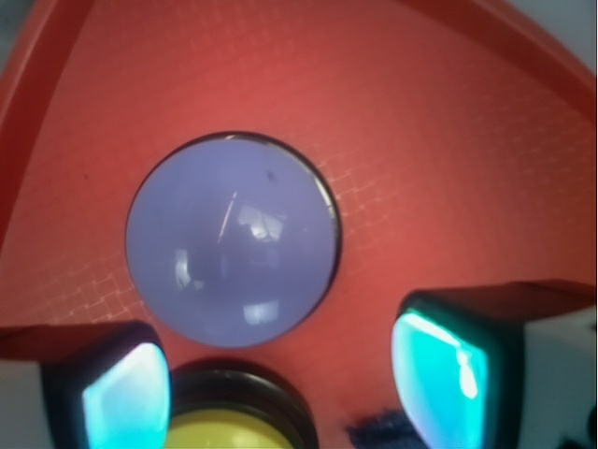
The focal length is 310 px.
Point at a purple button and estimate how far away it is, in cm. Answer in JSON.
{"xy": [232, 239], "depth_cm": 9.8}
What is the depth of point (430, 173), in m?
0.14
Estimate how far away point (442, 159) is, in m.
0.14
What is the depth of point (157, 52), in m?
0.13
